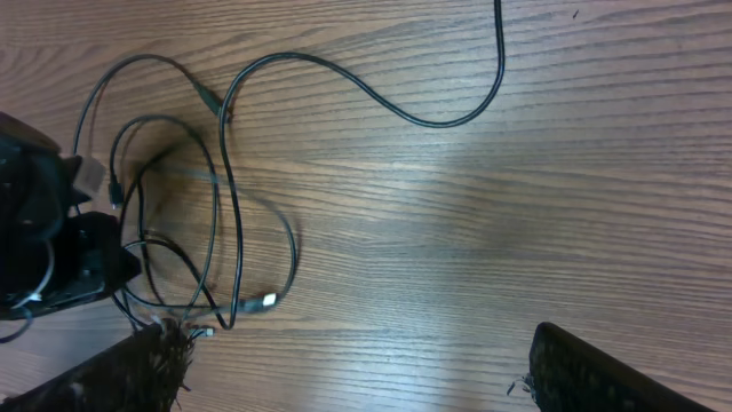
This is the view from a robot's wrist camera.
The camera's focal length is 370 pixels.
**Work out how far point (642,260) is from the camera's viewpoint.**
around 0.294 m

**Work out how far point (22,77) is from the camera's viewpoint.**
around 0.437 m

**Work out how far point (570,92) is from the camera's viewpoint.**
around 0.288 m

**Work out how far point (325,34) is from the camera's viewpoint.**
around 0.332 m

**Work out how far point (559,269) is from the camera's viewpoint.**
around 0.312 m

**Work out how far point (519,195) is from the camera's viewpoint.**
around 0.311 m

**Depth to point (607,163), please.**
around 0.289 m

